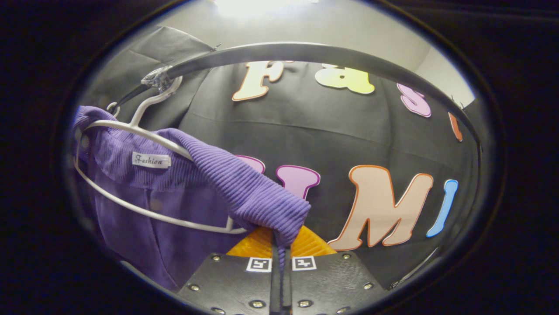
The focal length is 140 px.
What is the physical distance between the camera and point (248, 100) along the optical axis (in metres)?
0.497

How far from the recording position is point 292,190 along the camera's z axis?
0.382 meters

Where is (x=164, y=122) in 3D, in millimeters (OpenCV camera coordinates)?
(-506, -190, 430)

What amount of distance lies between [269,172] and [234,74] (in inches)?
24.23

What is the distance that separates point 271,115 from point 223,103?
0.871 feet

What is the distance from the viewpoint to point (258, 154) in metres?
0.435

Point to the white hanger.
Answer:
(139, 131)

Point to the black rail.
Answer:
[305, 50]

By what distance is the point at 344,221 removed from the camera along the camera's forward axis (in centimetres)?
32.7

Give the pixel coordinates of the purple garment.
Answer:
(244, 192)

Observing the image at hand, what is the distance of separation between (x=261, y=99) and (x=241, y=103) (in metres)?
0.088

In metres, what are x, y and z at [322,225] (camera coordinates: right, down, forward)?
(0.118, 0.208, 0.346)

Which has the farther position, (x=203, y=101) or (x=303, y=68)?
(x=203, y=101)

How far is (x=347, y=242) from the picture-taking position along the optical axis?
12.17 inches

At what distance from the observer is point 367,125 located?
36.0cm

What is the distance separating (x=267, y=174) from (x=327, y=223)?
9.62 inches

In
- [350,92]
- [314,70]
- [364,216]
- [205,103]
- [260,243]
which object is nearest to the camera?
[260,243]

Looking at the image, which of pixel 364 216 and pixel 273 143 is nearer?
pixel 364 216

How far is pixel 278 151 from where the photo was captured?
0.420m

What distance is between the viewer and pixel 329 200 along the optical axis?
0.352 m
